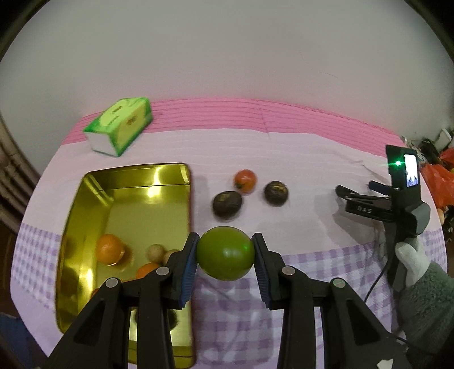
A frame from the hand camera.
**Question:** If held right in front of the wrist camera, which would block more of the view, the tissue box at column 115, row 128 or the dark fruit at column 276, row 191?
Options: the dark fruit | the tissue box
**Answer:** the tissue box

**Question:** Treated as a south-up map, would the green fruit at column 226, row 253 lie to the south of the dark fruit at column 276, row 191?
Options: no | yes
**Answer:** no

**Question:** If the camera can't move and both are equally far away, which of the dark fruit at column 276, row 191 or the tissue box at column 115, row 128 would need a more telephoto setting to fill the picture?
Options: the dark fruit | the tissue box
**Answer:** the dark fruit

**Question:** Would the green fruit at column 226, row 253 need a longer hook than the dark fruit at column 276, row 191 to pull it in to the camera?
Options: no | yes
**Answer:** no

**Question:** If a robot cleared objects in order of distance from the camera, nearest first, would the dark fruit at column 276, row 191 be cleared before the green fruit at column 226, row 253?
Options: no | yes
**Answer:** no

